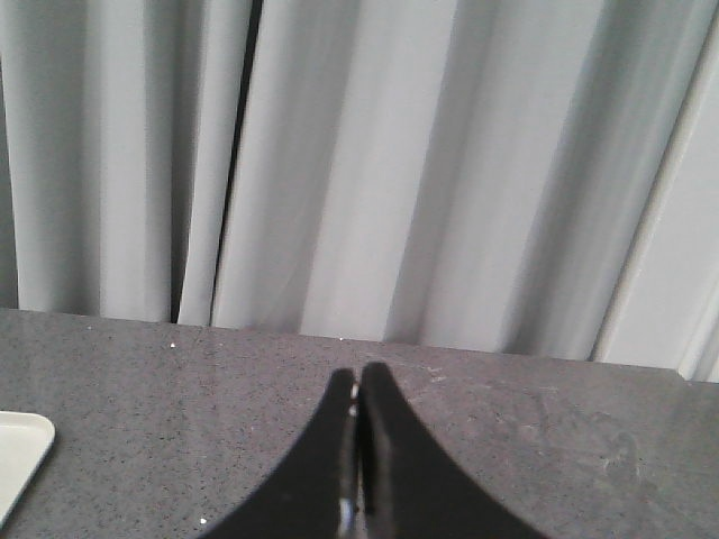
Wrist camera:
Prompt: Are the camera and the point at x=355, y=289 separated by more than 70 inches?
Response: no

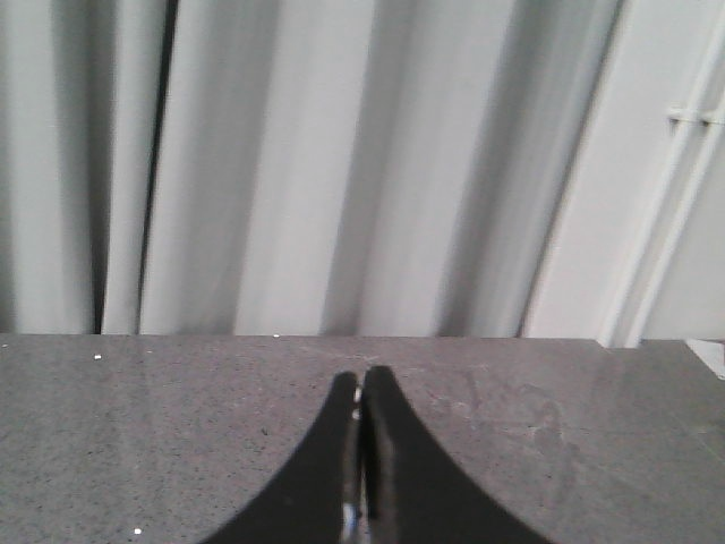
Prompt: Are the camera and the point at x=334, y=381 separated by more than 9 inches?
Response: no

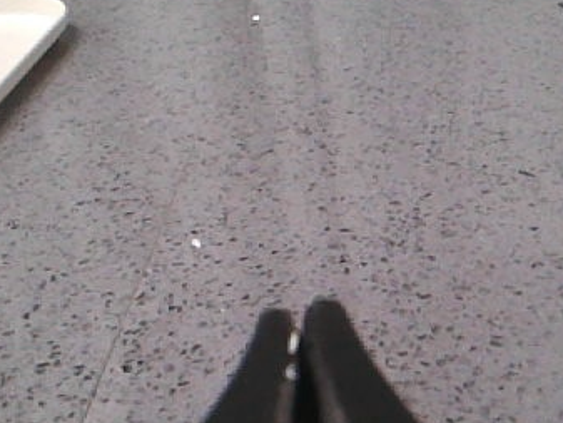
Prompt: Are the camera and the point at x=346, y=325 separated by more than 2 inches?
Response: yes

